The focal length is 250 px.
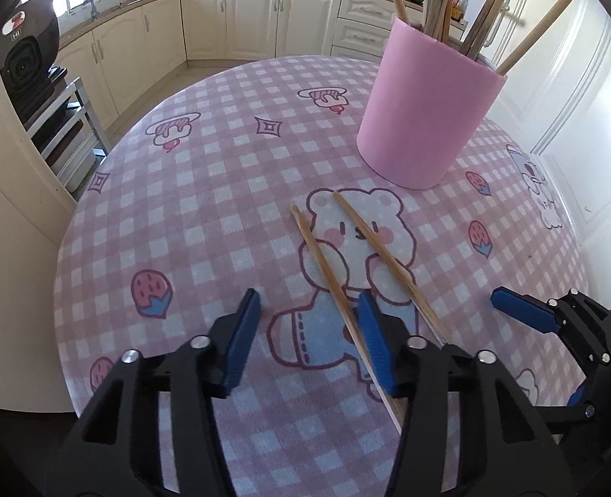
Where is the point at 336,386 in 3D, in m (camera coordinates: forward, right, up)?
(0.110, 0.015, -0.069)

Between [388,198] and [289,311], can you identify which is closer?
[289,311]

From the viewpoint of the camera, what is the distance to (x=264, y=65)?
0.238 metres

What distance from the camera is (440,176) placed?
16.5 centimetres

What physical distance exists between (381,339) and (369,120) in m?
0.145

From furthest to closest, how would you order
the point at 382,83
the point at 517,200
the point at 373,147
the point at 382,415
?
the point at 517,200 → the point at 373,147 → the point at 382,83 → the point at 382,415

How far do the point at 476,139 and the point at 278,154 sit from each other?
0.782 ft

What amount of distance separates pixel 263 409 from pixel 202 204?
12.3 centimetres

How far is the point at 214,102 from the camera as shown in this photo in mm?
196

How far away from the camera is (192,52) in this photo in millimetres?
1392

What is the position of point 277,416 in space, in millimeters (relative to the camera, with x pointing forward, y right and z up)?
(100, -14, -82)

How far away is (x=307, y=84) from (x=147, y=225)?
211mm

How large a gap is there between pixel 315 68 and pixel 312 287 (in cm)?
26.5

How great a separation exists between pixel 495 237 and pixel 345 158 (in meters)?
0.142

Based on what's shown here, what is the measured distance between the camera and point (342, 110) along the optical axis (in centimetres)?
20.5

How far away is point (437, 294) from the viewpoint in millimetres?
136

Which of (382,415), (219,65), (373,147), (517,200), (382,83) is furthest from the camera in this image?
(219,65)

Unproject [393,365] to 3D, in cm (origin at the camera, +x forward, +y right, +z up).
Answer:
(7.1, 2.8, -3.9)

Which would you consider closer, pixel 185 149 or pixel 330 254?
pixel 330 254

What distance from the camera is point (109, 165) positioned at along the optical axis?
15.3 centimetres

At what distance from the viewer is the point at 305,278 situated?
0.436 ft

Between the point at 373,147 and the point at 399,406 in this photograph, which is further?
the point at 373,147

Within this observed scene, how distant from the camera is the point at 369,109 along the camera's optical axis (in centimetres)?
15.3
